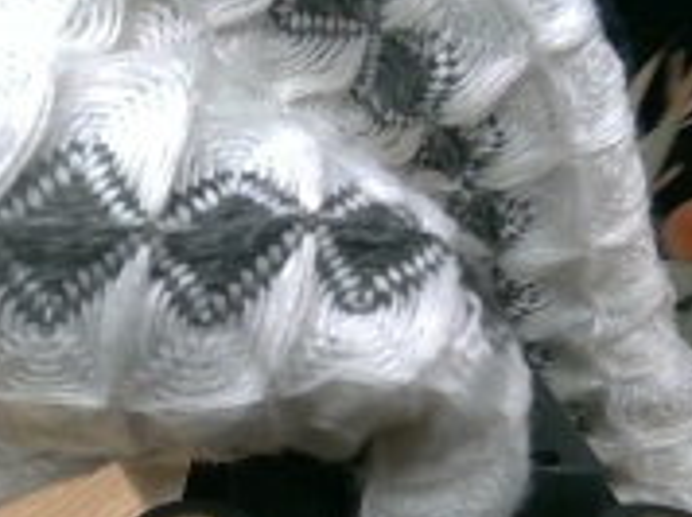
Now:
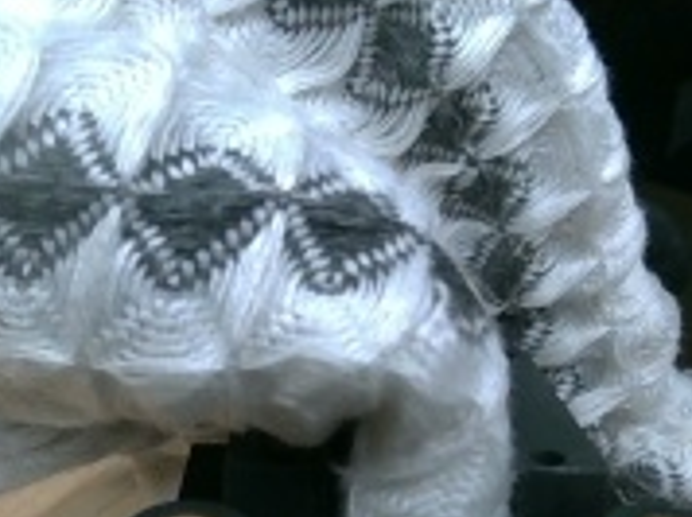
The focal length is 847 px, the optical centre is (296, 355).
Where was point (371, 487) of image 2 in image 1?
moved
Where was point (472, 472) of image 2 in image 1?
moved
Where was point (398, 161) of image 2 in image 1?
moved
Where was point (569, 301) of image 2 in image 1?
moved
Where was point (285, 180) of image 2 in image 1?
moved
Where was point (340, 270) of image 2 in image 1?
moved
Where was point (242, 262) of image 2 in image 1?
moved
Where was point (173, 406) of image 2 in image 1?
moved
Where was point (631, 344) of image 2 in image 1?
moved
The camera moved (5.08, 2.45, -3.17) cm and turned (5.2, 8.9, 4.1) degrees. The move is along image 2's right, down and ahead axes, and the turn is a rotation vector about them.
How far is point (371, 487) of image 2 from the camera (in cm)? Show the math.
Match in image 1: it moved, so can't triangulate
Estimated depth ≈ 6.9 cm
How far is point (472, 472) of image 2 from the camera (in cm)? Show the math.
Match in image 1: it moved, so can't triangulate
Estimated depth ≈ 6.8 cm
